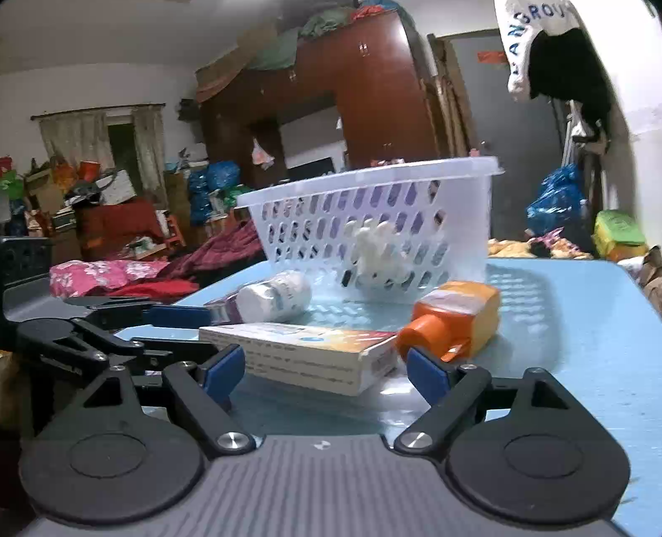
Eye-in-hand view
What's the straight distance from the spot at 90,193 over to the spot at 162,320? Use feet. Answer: 10.1
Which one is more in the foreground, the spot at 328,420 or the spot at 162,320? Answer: spot at 328,420
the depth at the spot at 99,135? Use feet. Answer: 8.7
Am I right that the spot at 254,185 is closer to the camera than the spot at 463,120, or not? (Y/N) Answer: N
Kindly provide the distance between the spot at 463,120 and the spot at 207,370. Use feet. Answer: 9.6
